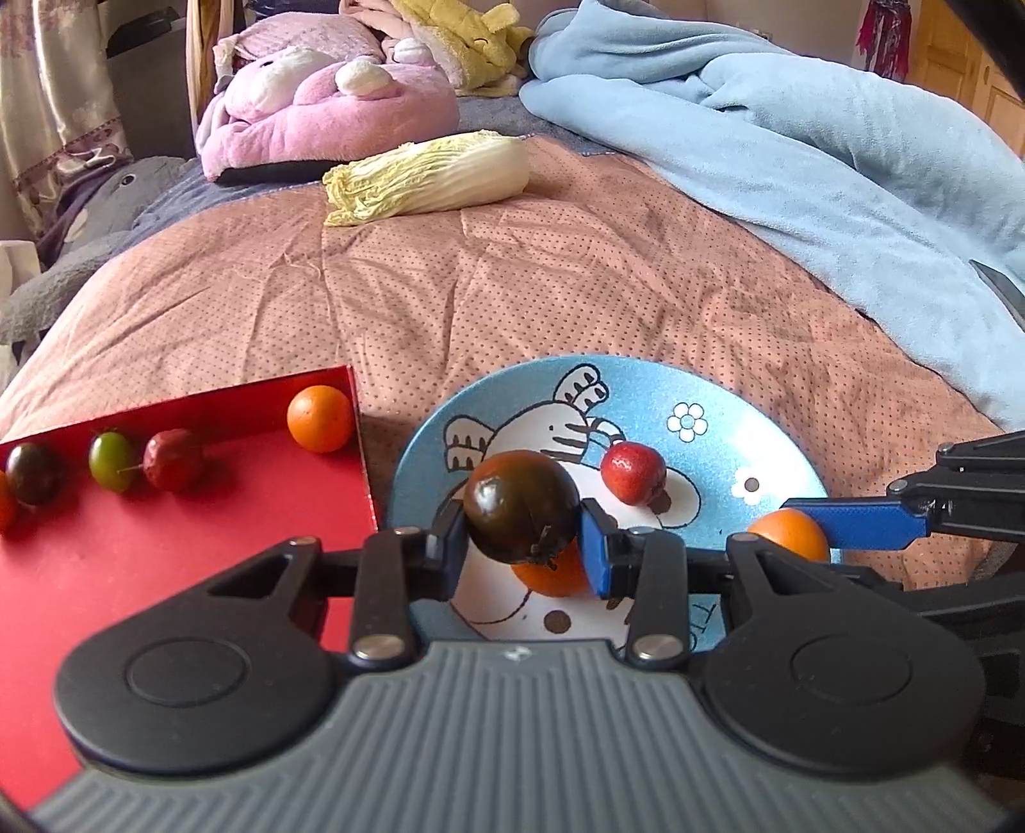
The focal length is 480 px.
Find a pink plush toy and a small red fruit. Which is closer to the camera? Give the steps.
Pink plush toy: at (293, 105), depth ≈ 48.1 cm
Small red fruit: at (631, 466), depth ≈ 21.2 cm
Compare the depths: 21.2 < 48.1
Closer: small red fruit
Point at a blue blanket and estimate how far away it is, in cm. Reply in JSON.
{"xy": [873, 209], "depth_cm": 35.6}
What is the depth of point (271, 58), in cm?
48.8
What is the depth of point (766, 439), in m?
0.231
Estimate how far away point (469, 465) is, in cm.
23.3
